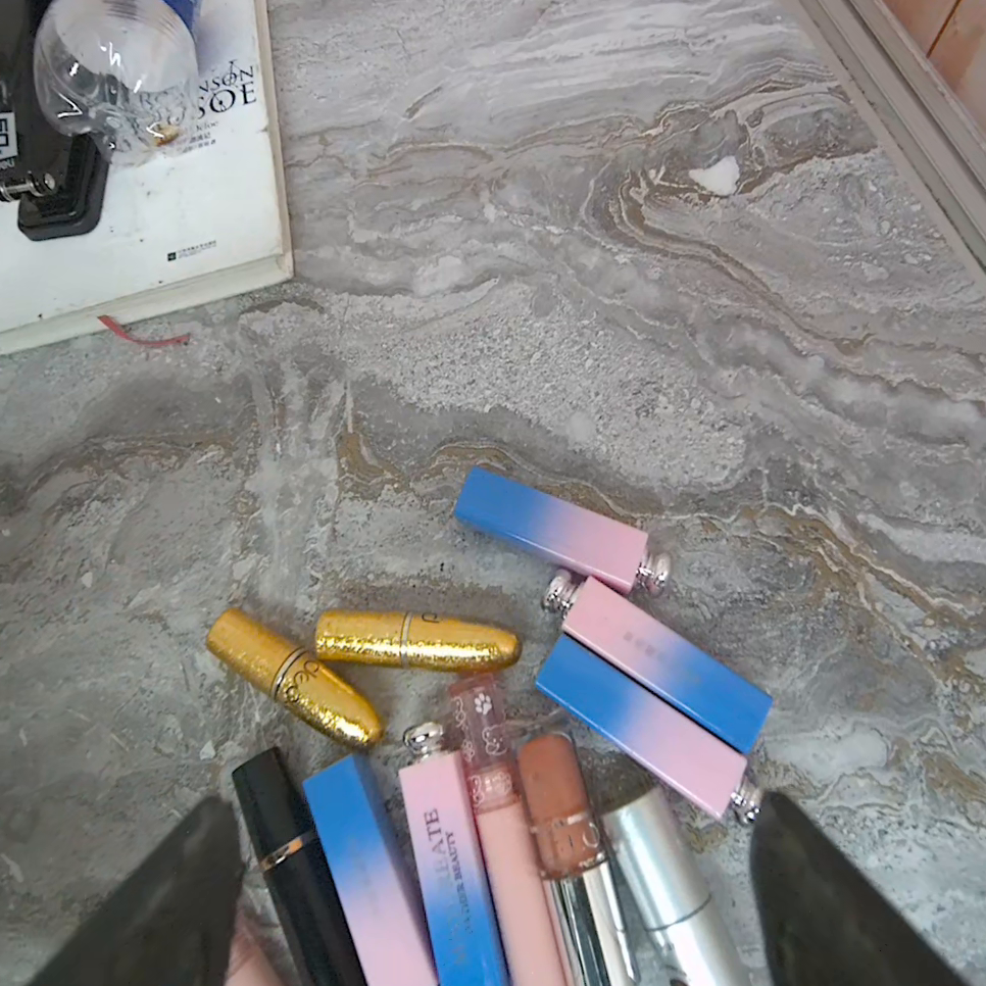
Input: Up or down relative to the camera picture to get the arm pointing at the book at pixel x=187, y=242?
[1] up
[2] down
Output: 1
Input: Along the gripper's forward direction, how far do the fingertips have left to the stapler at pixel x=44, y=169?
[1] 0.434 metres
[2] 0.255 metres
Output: 2
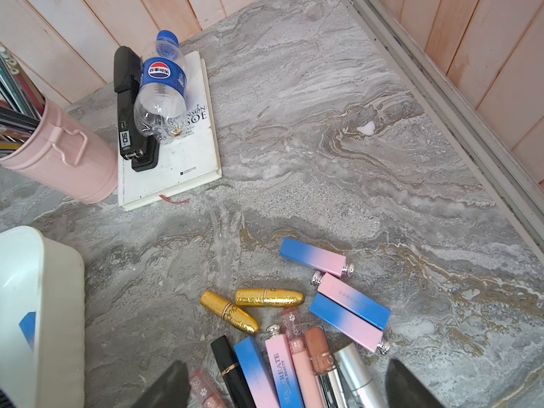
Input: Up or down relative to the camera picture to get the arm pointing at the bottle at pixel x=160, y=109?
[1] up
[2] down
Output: 1
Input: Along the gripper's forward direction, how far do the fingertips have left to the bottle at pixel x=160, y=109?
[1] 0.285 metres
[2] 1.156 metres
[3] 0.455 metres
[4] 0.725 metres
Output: 1
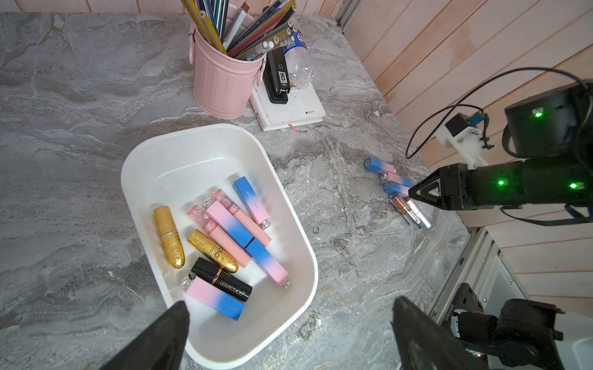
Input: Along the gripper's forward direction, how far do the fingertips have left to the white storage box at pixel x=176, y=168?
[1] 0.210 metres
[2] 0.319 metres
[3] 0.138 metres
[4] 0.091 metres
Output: 1
